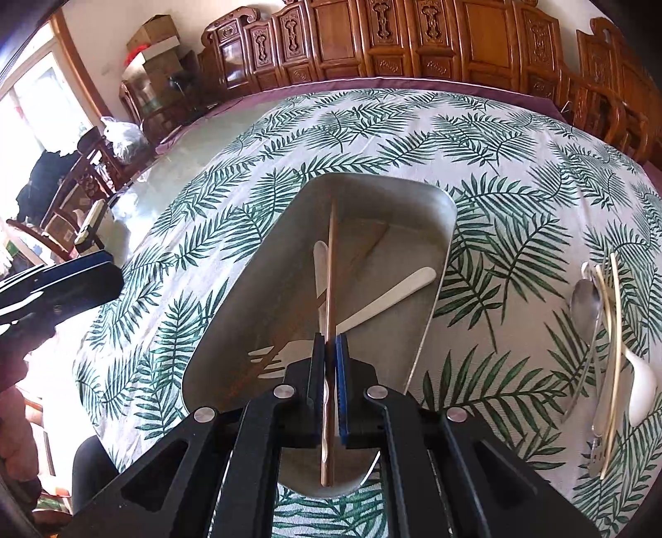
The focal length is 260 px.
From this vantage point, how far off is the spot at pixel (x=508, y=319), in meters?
Roughly 0.155 m from the viewpoint.
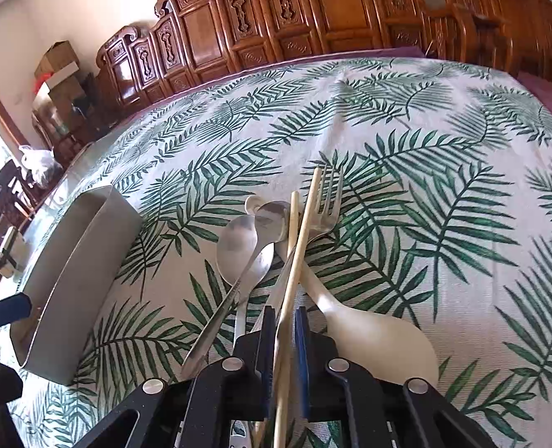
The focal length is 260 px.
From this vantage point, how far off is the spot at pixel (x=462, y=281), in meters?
Roughly 0.115 m from the viewpoint.
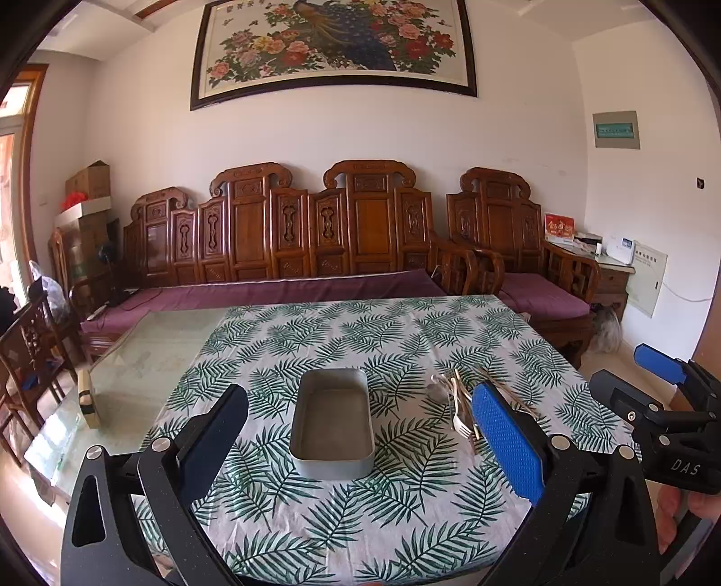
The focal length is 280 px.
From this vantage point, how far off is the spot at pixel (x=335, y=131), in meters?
Roughly 1.364 m from the viewpoint.
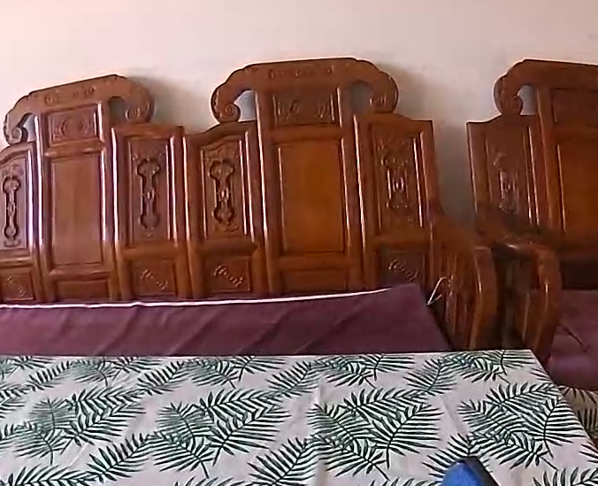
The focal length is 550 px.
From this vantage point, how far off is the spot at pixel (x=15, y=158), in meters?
Roughly 1.589 m from the viewpoint.
